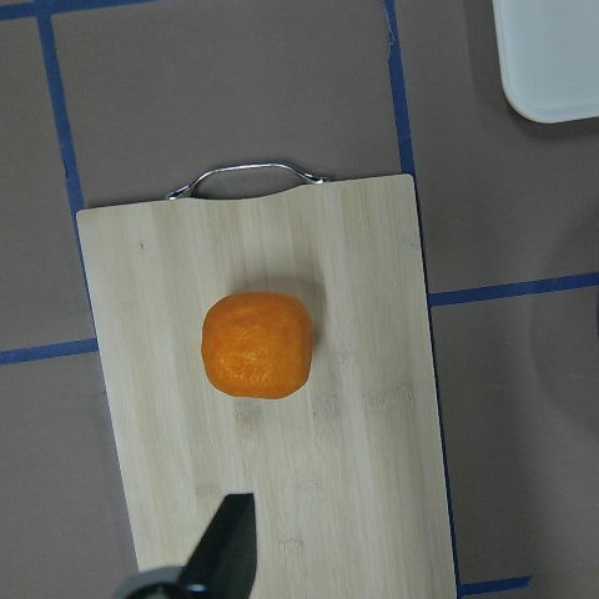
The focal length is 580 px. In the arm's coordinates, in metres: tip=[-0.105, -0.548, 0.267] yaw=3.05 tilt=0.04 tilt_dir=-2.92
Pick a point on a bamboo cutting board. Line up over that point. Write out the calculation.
Bamboo cutting board: pixel (338, 461)
Where the gripper would land: (389, 342)
Gap right in the image ~ -0.040 m
Gap up in the image ~ -0.091 m
Image right, in the arm's axes = (cos(yaw), sin(yaw)) = (cos(3.05), sin(3.05)) = (-0.996, 0.091)
Image up, in the arm's axes = (-sin(yaw), cos(yaw)) = (-0.091, -0.996)
Move = gap right * image right + gap up * image up = -0.040 * (-0.996, 0.091) + (-0.091) * (-0.091, -0.996) = (0.048, 0.087) m
New position = tip + move = (-0.105, -0.548) + (0.048, 0.087) = (-0.057, -0.461) m
Distance to move = sqrt(0.048**2 + 0.087**2) = 0.099 m
Lined up to begin with (within 0.02 m)? 0.099 >= 0.02, so no
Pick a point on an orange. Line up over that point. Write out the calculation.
Orange: pixel (256, 333)
Where the gripper would land: (389, 342)
Gap right in the image ~ -0.085 m
Gap up in the image ~ 0.019 m
Image right, in the arm's axes = (cos(yaw), sin(yaw)) = (cos(3.05), sin(3.05)) = (-0.996, 0.091)
Image up, in the arm's axes = (-sin(yaw), cos(yaw)) = (-0.091, -0.996)
Move = gap right * image right + gap up * image up = -0.085 * (-0.996, 0.091) + 0.019 * (-0.091, -0.996) = (0.083, -0.027) m
New position = tip + move = (-0.105, -0.548) + (0.083, -0.027) = (-0.022, -0.575) m
Distance to move = sqrt(0.083**2 + (-0.027)**2) = 0.087 m
Lined up to begin with (within 0.02 m)? 0.087 >= 0.02, so no
